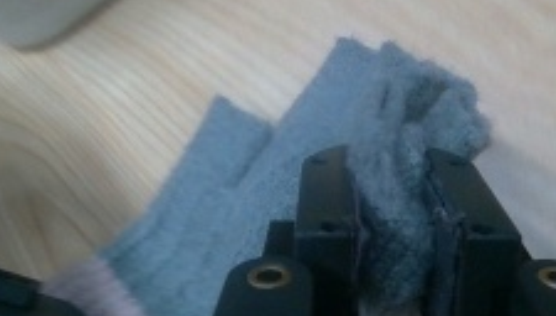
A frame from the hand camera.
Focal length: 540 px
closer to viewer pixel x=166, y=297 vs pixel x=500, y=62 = pixel x=166, y=297
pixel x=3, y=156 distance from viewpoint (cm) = 24.8
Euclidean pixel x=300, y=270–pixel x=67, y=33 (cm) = 24.9
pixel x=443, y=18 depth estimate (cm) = 21.7
